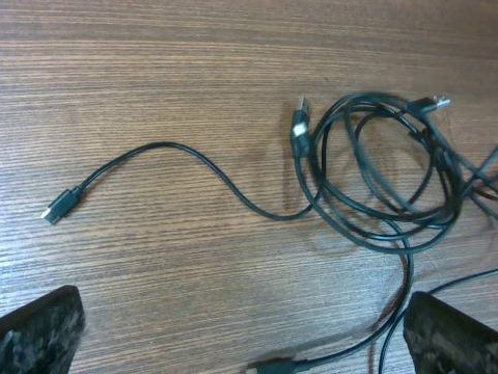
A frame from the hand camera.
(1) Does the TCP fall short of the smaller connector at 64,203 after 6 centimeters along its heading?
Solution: yes
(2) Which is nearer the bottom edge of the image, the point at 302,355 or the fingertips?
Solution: the point at 302,355
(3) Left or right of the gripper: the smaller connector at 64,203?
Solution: left
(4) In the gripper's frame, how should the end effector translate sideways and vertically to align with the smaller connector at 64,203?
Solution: left 11.4 centimeters and down 2.8 centimeters
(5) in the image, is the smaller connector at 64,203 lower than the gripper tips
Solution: no
